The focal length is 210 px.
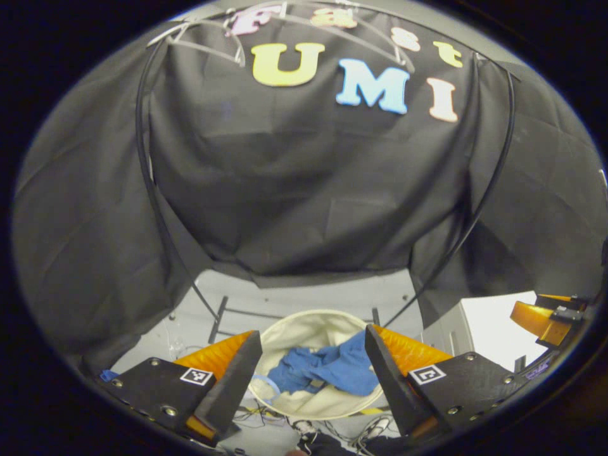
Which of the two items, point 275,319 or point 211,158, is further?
point 275,319

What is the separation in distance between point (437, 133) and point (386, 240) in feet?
2.410

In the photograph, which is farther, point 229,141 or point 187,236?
point 187,236

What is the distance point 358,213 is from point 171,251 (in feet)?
3.109

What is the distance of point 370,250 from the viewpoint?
3.670ft

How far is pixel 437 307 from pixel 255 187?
1.305 meters

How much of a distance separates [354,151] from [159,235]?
3.214 feet

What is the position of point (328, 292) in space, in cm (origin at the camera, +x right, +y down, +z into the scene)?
(13.7, 41.5, 109.1)

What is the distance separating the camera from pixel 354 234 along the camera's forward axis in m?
1.012

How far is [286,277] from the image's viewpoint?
3.718 feet

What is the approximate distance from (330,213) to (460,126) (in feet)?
2.929

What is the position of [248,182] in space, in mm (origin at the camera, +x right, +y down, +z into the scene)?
(-244, -225, 844)

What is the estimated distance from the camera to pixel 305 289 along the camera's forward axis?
110.1 centimetres

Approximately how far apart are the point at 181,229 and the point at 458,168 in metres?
1.489

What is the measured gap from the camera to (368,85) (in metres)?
0.658

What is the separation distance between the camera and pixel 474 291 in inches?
33.44

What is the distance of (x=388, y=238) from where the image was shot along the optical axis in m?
1.091

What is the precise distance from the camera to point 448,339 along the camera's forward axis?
0.419 meters

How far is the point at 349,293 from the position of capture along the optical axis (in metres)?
1.089

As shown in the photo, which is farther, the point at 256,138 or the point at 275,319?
the point at 275,319

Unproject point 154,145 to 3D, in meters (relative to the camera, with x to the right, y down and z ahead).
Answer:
(-0.730, -0.455, 0.698)
